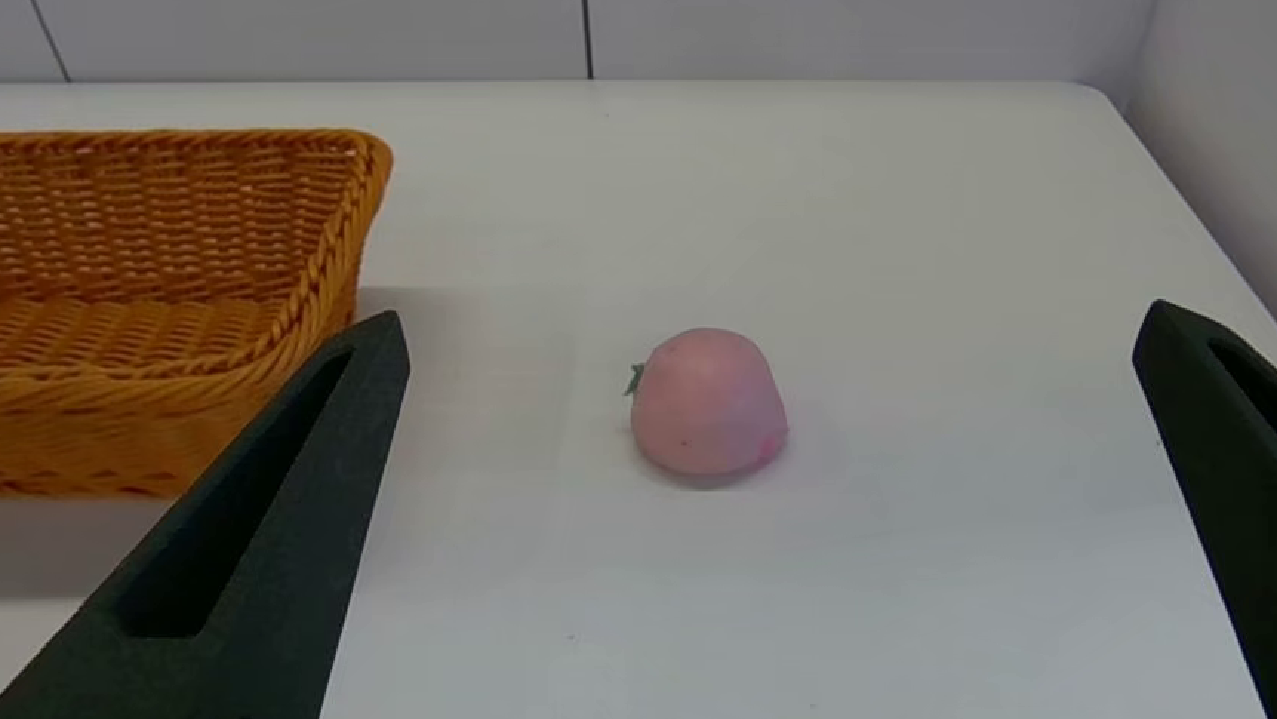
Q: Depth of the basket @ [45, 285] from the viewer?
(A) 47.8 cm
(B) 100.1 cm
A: A
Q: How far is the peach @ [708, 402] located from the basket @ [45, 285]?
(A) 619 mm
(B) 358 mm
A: B
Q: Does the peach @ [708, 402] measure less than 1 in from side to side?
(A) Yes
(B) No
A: B
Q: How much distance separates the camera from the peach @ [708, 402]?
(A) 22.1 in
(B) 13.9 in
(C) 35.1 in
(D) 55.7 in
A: B
